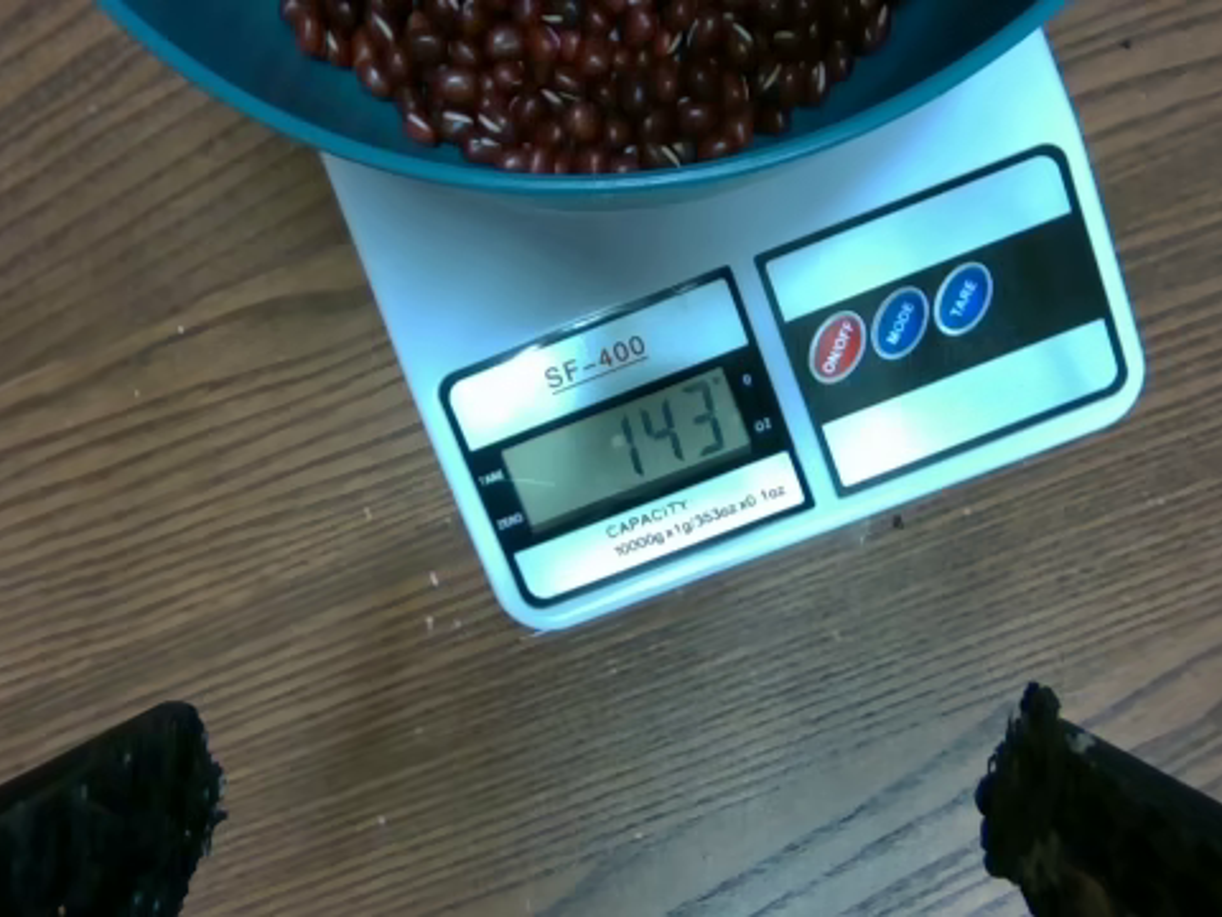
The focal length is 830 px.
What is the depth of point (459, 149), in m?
0.152
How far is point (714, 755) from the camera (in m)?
0.201
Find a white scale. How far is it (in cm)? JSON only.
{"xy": [726, 368], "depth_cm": 17.9}
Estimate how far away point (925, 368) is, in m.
0.180
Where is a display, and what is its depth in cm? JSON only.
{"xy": [670, 431], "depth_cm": 18.1}
